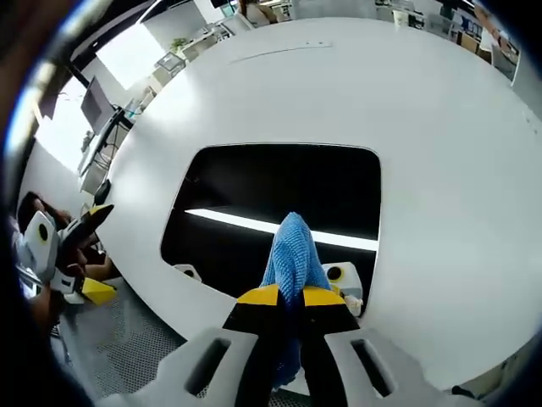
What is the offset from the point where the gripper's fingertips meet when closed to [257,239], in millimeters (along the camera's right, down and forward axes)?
(-32, -26, 24)

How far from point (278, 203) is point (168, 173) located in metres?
0.20

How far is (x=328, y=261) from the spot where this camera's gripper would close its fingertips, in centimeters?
2.8

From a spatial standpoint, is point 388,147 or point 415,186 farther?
point 388,147

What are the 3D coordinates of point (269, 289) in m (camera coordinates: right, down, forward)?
(-0.006, 0.046, 0.090)

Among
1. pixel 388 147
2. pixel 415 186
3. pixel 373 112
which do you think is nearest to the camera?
pixel 415 186

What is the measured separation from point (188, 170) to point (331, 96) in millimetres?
218

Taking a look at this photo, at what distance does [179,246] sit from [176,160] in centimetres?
14.5

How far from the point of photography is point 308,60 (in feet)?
0.86

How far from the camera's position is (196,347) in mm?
43

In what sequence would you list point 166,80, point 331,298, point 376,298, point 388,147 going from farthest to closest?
point 166,80 > point 388,147 > point 376,298 > point 331,298

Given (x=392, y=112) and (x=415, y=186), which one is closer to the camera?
(x=415, y=186)

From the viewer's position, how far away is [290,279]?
0.09m

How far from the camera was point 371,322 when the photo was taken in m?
0.10

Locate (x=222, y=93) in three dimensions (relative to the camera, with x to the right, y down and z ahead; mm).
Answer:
(-114, -220, 287)

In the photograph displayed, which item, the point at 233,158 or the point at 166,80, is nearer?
the point at 233,158

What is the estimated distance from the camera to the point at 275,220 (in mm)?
153

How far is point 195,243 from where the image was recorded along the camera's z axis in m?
0.17

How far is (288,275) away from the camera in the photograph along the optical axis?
95 millimetres

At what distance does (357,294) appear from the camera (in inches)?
4.37

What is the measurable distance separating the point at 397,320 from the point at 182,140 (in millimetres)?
372

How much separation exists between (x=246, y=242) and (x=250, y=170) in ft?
0.25

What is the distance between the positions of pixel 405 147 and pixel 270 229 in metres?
0.16

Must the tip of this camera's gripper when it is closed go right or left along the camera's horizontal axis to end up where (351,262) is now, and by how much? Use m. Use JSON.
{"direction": "right", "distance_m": 0.043}

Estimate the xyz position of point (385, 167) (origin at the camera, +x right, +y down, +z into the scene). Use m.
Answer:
(0.099, -0.036, 0.144)

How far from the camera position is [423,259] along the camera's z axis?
10.8 cm

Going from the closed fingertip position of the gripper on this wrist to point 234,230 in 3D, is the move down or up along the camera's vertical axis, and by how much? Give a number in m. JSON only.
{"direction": "up", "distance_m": 0.033}
